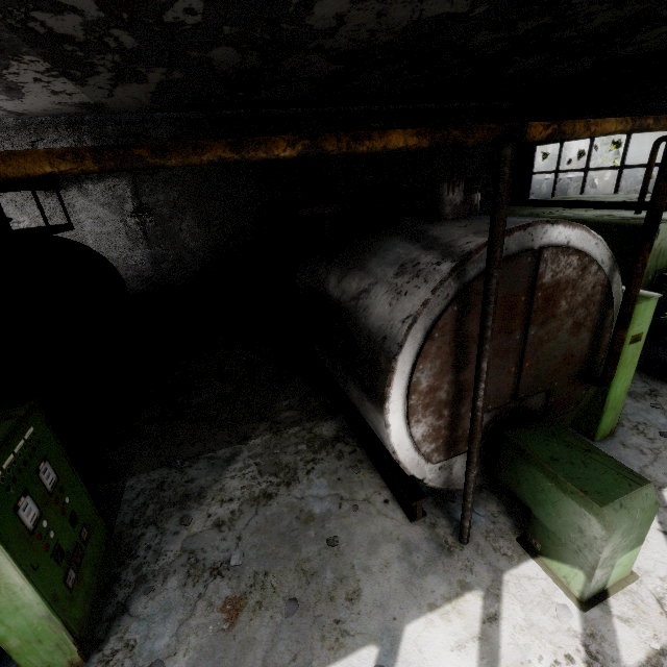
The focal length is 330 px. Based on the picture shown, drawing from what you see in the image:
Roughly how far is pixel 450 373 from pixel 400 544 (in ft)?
7.79

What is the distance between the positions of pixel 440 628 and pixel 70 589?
12.6 ft

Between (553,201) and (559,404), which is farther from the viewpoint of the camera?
(553,201)

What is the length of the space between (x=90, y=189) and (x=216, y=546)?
12179 millimetres

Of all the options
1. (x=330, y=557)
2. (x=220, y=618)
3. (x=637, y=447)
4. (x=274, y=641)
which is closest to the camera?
(x=274, y=641)

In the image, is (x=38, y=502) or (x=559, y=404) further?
(x=559, y=404)

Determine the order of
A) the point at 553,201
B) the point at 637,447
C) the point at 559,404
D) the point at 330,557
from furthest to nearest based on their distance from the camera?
1. the point at 553,201
2. the point at 637,447
3. the point at 559,404
4. the point at 330,557

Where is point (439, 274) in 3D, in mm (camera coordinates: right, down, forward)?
(1058, -589, 3336)

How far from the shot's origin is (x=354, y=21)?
6.06 m

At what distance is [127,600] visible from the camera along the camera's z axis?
3.96 m

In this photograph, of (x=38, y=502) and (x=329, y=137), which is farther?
(x=38, y=502)

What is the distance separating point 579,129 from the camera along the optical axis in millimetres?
2658

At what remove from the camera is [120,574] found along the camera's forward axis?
167 inches

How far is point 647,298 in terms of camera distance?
4.55 m

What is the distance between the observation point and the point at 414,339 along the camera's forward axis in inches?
134

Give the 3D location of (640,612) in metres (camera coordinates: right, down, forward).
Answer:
(3.15, 2.86, 3.42)

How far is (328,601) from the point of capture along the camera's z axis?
3.76m

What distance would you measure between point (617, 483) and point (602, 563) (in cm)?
80

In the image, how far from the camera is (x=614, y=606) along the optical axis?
3490 millimetres

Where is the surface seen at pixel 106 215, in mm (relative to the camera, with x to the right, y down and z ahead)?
(-7896, -4120, 11617)

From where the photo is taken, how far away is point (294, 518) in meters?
4.73

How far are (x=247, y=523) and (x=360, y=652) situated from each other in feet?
6.90

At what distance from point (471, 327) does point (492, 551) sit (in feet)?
9.29
